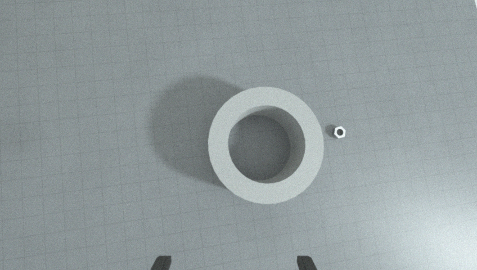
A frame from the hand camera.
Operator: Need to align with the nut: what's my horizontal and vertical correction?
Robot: Shift 12.7 centimetres to the right and 1.7 centimetres up.
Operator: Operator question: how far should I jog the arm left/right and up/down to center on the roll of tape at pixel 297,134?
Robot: 6.6 centimetres to the right and 2.4 centimetres up, roughly.
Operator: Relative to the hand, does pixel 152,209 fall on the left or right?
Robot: Easy: left.
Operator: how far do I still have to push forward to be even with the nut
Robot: Looks like 17.9 centimetres.
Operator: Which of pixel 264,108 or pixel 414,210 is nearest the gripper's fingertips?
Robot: Pixel 264,108 is closer.
